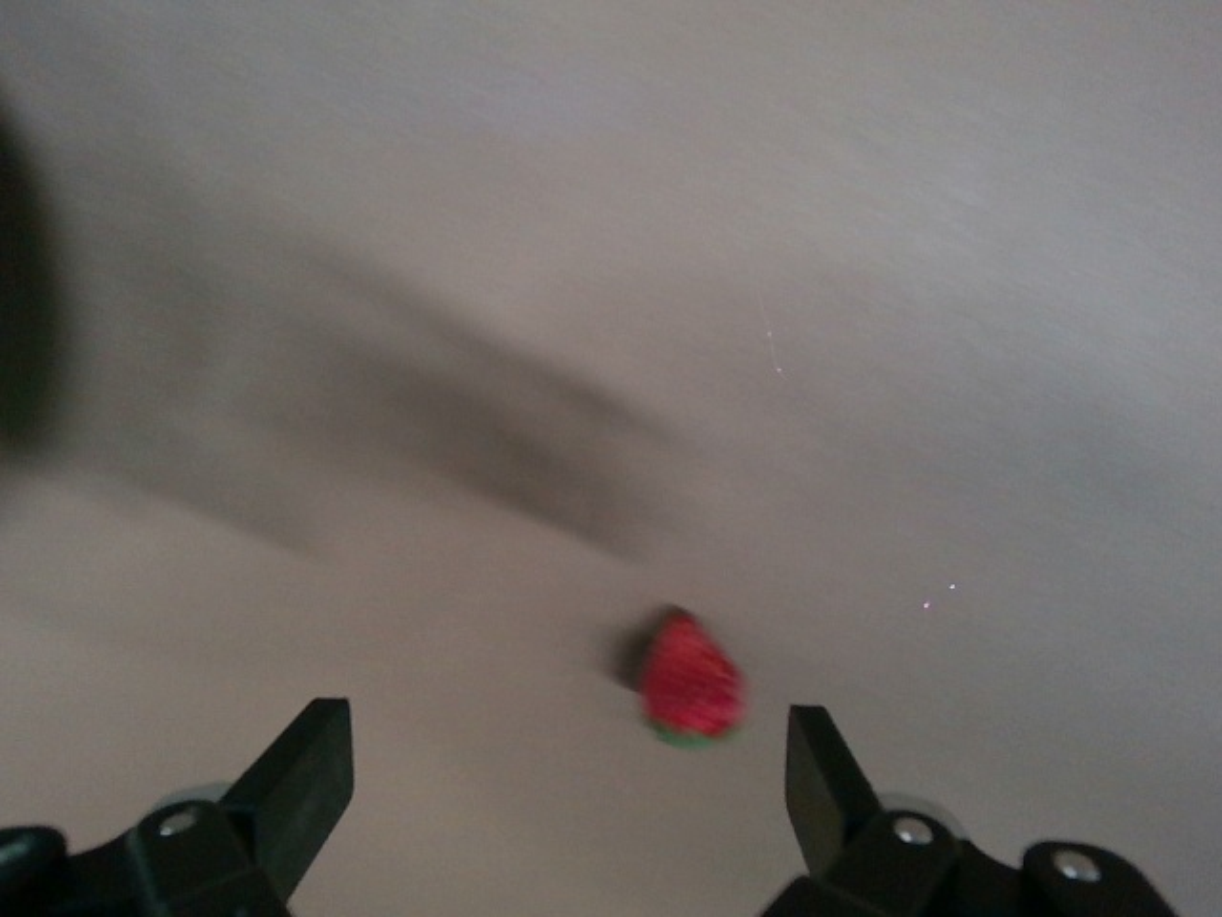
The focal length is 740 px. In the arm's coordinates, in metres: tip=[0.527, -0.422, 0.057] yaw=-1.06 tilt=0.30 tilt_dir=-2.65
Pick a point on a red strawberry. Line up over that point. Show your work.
Red strawberry: pixel (690, 682)
Where the gripper would land: (582, 600)
Error right in the picture ≈ 0.031 m
Error up in the picture ≈ -0.021 m
Picture right, in the arm's axes = (cos(yaw), sin(yaw)) = (cos(-1.06), sin(-1.06)) = (0.489, -0.872)
Picture up, in the arm's axes = (-sin(yaw), cos(yaw)) = (0.872, 0.489)
Move = error right × picture right + error up × picture up = 0.031 × (0.489, -0.872) + (-0.021) × (0.872, 0.489) = (-0.003, -0.037) m
Target = tip + move = (0.527, -0.422) + (-0.003, -0.037) = (0.524, -0.459) m
Length of the move = √((-0.003)² + (-0.037)²) = 0.037 m
Lined up before the move (within 0.02 m)? 0.037 ≥ 0.02, so no
